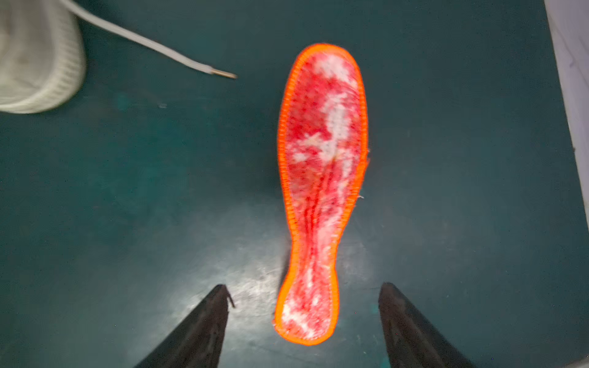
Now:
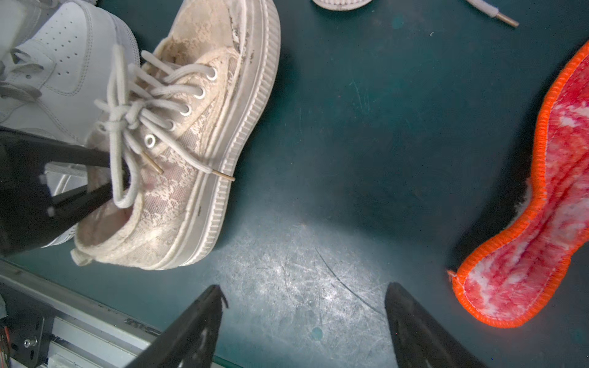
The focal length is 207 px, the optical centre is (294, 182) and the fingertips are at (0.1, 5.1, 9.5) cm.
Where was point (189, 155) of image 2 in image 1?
out of view
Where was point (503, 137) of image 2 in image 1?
[266, 184]
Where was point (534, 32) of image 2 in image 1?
[251, 79]
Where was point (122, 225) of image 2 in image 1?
out of view
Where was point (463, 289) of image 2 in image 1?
[285, 331]
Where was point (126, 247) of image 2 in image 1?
out of view
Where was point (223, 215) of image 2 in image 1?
out of view
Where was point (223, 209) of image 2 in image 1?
out of view
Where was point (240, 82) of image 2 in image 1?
out of view
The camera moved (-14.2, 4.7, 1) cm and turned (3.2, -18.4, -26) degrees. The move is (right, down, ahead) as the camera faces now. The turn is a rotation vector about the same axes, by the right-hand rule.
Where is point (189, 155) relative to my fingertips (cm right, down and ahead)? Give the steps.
Match in image 1: out of view, so can't triangulate
Depth ≈ 15.6 cm
Right of the camera ≈ -8.0 cm
Down from the camera ≈ -1.9 cm
From the fingertips = (right, down, depth) - fingertips = (-8.0, -1.9, 15.6) - (0.1, 5.1, 9.5) = (-8.1, -7.0, 6.1) cm
Between the fingers? no
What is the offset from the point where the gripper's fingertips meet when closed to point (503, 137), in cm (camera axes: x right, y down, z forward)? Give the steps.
Match in image 1: (266, 184)
Lens distortion: small
With the camera's turn undone = (266, 184) rotated by (-3.2, 18.4, 26) degrees = (330, 198)
Shift in x = 330 - 503 = -173 px
Pixels from centre = 330 - 294 = 36 px
Depth = (focal length * move right - pixels from centre * move ahead) / shift = (207 * (-14.2) - 36 * 1) / (-173) = (-2939.4 - 36) / (-173) = -2975.4 / (-173) = 17.2 cm
Right of the camera ≈ 17.4 cm
Down from the camera ≈ -3.5 cm
From the fingertips = (right, down, depth) - fingertips = (17.4, -3.5, 17.2) - (0.1, 5.1, 9.5) = (17.3, -8.6, 7.7) cm
Between the fingers? no
